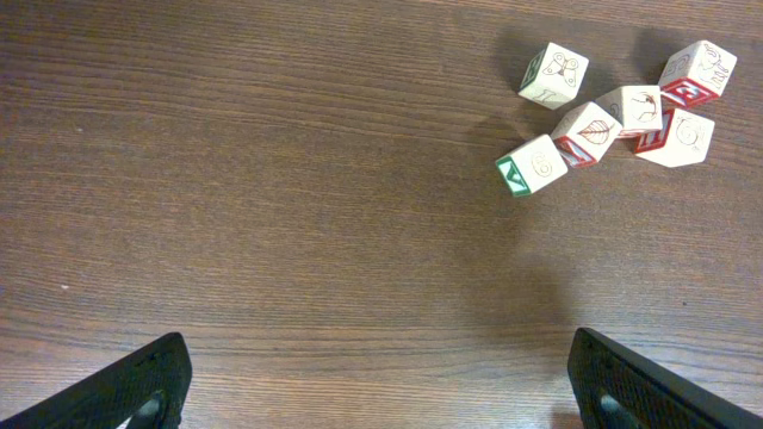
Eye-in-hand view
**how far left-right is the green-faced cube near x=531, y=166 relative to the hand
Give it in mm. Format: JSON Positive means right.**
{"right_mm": 99}

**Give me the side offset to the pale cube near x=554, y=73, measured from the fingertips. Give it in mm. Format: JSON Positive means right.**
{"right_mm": 116}

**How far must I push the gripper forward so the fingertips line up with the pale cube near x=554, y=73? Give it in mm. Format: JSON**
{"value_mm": 204}

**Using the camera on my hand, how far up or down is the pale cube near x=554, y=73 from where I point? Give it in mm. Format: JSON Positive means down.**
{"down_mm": -44}

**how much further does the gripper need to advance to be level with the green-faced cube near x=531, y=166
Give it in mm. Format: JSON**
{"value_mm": 174}

